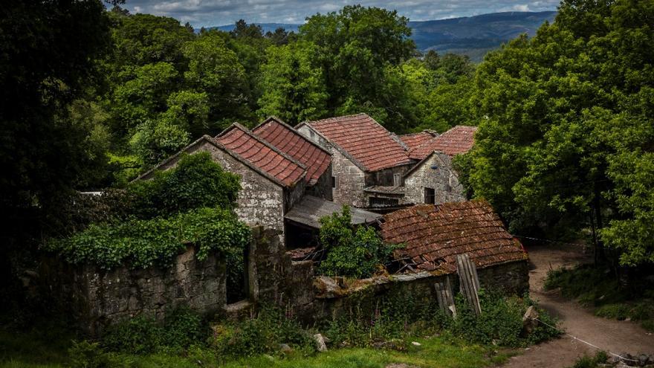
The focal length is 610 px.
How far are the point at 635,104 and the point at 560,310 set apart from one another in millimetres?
7601

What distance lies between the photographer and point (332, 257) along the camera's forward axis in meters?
18.3

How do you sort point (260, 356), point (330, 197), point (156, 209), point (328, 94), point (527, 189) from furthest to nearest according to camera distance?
point (328, 94)
point (330, 197)
point (527, 189)
point (156, 209)
point (260, 356)

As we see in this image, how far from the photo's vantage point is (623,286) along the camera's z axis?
22438 millimetres

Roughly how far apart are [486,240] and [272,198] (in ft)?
27.0

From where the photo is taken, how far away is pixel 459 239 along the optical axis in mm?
19609

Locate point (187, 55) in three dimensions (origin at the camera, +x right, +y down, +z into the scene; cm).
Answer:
(-938, -865, 4116)

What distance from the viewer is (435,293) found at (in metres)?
18.0

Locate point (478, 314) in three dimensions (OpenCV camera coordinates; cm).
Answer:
(437, 376, 1758)

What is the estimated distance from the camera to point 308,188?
28.3 metres

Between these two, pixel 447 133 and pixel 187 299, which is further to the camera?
pixel 447 133

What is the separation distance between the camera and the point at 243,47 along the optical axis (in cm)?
6588

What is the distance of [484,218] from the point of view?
68.7ft

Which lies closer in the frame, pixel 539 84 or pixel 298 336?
pixel 298 336

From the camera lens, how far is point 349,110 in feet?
147

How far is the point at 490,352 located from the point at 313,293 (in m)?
4.89

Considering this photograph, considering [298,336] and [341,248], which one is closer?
[298,336]

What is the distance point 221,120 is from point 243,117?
1979mm

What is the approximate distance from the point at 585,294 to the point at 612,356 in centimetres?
724

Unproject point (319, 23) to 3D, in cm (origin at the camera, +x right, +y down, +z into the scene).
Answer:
(-54, -1224, 4662)

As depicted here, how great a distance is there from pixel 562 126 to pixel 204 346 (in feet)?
45.9

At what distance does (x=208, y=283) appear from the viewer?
14188mm

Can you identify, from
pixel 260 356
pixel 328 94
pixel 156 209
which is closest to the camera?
pixel 260 356
